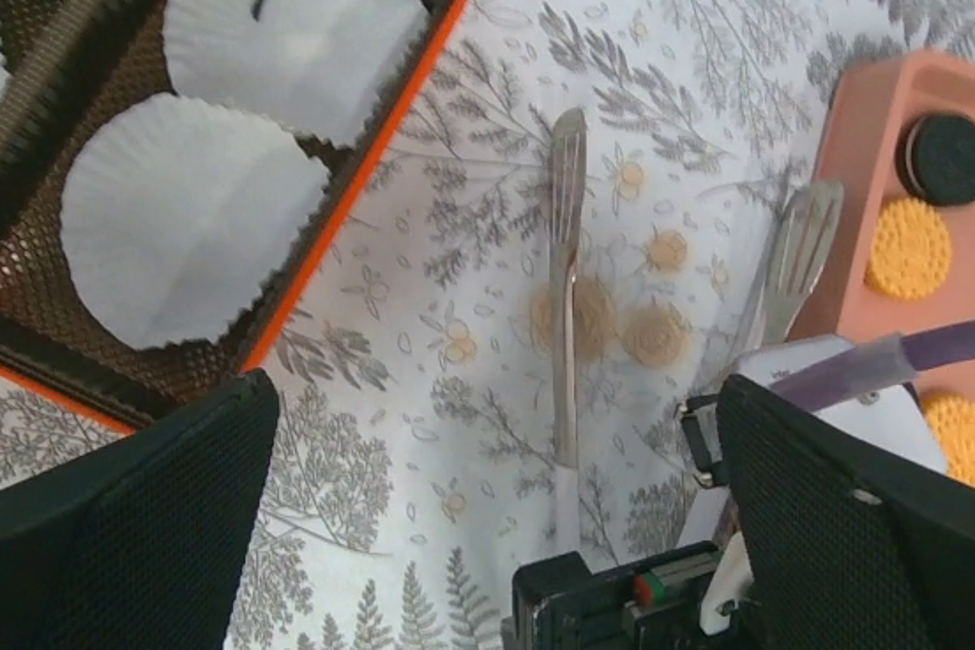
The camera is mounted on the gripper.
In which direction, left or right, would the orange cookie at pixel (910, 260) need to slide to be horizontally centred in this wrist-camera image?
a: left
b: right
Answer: a: left
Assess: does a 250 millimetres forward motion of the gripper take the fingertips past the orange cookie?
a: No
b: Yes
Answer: b: Yes
